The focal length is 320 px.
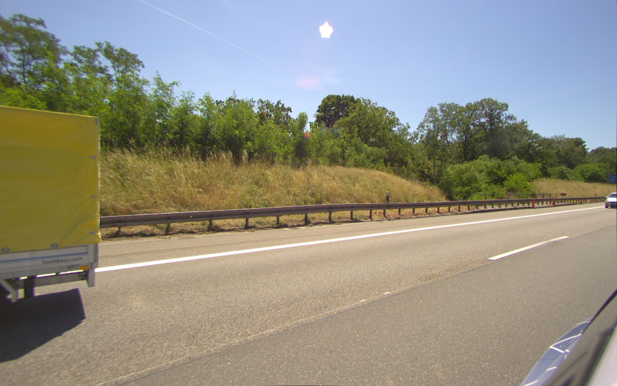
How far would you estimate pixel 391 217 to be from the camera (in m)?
16.3

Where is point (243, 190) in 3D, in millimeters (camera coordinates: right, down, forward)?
(-2636, 35, 13798)

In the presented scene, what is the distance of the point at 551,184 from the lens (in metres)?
45.0

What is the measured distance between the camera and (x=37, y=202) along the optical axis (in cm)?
342

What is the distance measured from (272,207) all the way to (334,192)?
6.17 m

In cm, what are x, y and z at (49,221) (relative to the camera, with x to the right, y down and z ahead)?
(-277, 34, 347)

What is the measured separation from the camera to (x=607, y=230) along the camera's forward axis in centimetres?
1186

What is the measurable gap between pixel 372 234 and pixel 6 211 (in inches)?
365

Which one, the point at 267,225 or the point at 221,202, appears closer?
the point at 267,225

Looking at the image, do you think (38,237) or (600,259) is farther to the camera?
(600,259)

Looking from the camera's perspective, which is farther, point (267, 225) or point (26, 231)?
point (267, 225)

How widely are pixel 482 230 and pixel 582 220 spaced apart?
333 inches

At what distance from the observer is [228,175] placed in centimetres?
1506

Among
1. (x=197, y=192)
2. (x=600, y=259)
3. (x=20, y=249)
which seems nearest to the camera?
(x=20, y=249)

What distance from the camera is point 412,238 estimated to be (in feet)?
31.3

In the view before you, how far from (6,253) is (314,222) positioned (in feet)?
34.2

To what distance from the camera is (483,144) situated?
77.3m

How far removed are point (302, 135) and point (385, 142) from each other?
1484 cm

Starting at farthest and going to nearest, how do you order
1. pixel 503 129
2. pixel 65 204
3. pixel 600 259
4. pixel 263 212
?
pixel 503 129
pixel 263 212
pixel 600 259
pixel 65 204

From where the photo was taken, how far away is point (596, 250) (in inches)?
302

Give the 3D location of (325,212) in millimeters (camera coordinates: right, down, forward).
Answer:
(1012, 1078, 15500)

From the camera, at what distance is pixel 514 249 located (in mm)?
7753

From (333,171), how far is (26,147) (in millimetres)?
17371
